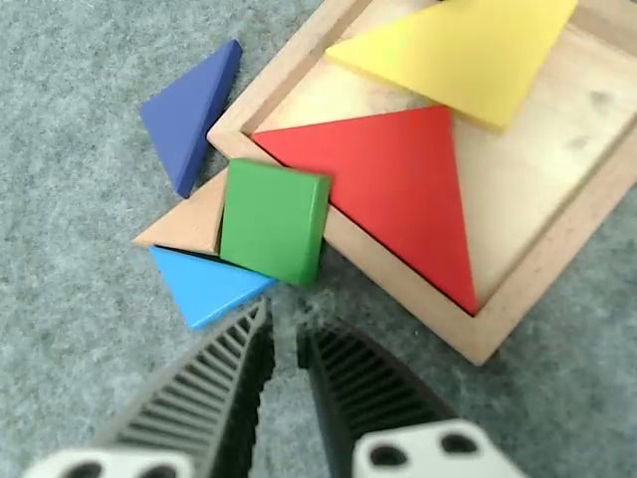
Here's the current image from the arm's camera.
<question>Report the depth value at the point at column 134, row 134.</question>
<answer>191 mm</answer>
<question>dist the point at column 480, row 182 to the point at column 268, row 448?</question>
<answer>111 mm</answer>
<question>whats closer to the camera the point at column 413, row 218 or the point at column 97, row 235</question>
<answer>The point at column 413, row 218</answer>
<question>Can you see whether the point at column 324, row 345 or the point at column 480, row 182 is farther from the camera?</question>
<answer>The point at column 480, row 182</answer>
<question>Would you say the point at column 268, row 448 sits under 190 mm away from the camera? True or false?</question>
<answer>True</answer>
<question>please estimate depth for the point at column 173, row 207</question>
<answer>178 mm</answer>
